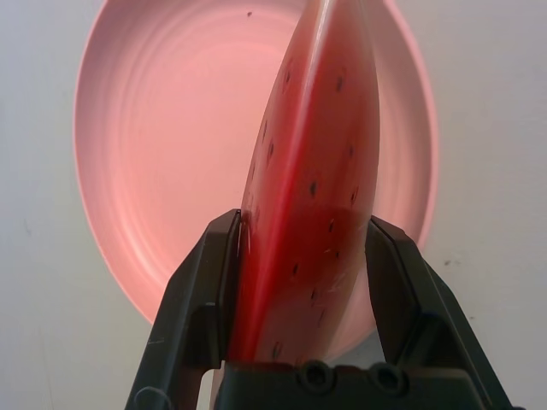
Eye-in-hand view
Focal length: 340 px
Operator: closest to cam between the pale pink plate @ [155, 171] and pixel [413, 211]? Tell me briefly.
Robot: For the pale pink plate @ [155, 171] versus pixel [413, 211], closer to the camera is pixel [413, 211].
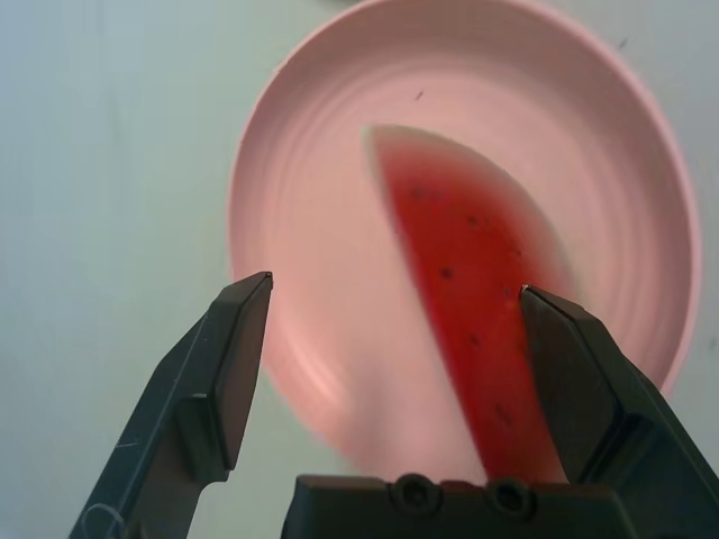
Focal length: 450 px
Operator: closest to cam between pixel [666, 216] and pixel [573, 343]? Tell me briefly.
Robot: For pixel [666, 216] versus pixel [573, 343], closer to the camera is pixel [573, 343].
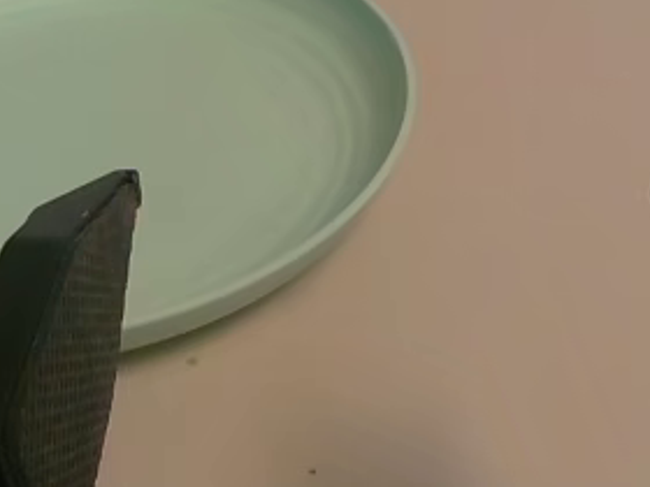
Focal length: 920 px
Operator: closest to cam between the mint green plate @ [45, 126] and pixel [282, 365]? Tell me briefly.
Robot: For the mint green plate @ [45, 126] versus pixel [282, 365], closer to the camera is pixel [282, 365].
